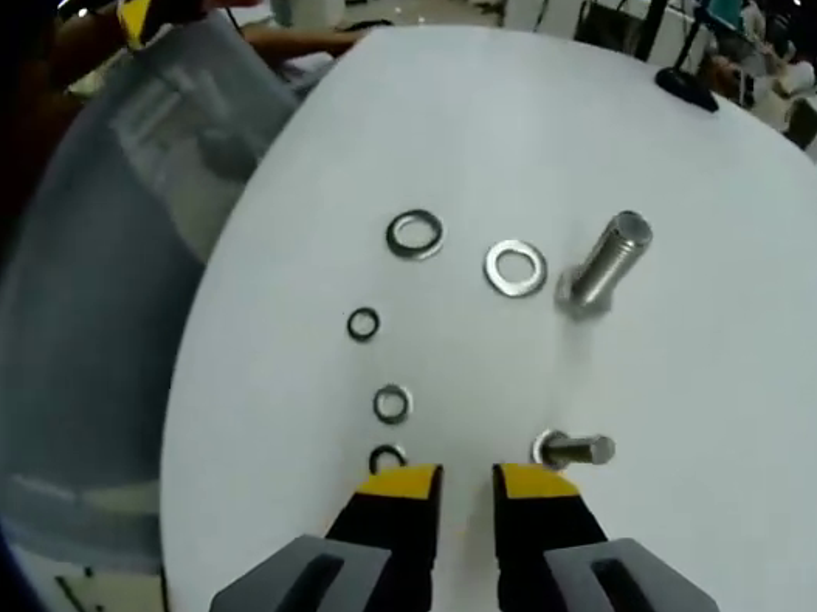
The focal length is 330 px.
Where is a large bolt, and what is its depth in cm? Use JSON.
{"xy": [586, 284], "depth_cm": 15.0}
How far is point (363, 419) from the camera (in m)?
0.150
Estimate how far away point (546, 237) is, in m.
0.188
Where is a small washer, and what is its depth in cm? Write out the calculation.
Location: (530, 284)
Opposite edges: (484, 268), (546, 268)
Span in the image = 546 - 484 = 62 px
Actual span ≈ 3.5 cm
Depth = focal length × actual span / span in the image = 330 × 3.5 / 62 = 18.6 cm
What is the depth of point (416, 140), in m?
0.224
